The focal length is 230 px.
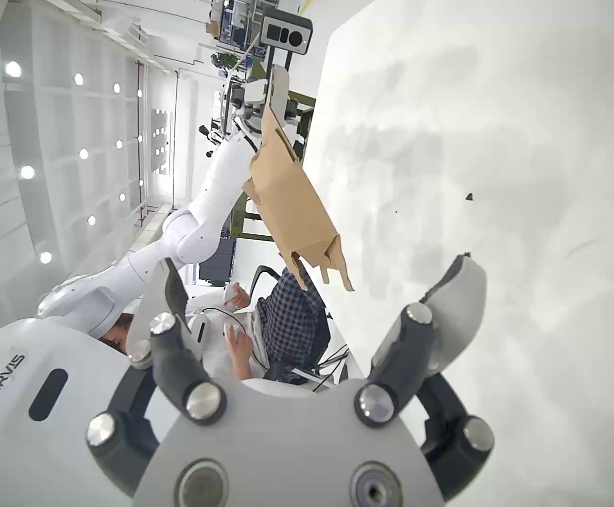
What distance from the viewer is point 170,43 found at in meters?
4.76

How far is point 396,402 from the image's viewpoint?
5.9cm

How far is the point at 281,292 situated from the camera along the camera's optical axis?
0.85 m

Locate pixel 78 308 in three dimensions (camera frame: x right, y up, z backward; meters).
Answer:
(-0.447, -0.138, -0.431)

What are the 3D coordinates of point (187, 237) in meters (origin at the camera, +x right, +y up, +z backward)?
(-0.227, 0.007, -0.458)

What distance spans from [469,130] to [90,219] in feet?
21.58

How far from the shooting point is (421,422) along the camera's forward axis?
10.07 inches

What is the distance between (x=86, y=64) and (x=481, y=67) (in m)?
6.50

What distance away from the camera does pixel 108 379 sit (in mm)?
321

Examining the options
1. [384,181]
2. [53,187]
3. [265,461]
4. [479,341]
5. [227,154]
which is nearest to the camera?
[265,461]

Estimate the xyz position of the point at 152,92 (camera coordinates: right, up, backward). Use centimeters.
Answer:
(-363.1, 364.0, -536.7)

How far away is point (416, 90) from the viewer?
0.30 m

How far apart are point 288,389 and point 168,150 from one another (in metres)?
6.88

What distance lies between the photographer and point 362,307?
1.287 feet

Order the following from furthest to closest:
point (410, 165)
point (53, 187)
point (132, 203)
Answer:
1. point (132, 203)
2. point (53, 187)
3. point (410, 165)

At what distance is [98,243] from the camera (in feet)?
16.71

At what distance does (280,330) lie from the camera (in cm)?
84.6

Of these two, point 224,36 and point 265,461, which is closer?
point 265,461

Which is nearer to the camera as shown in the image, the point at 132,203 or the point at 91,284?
the point at 91,284

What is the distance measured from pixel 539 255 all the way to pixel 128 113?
25.089 feet

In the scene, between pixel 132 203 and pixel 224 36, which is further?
pixel 132 203

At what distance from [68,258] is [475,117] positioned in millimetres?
6306

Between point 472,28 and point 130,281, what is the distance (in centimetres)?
68.8
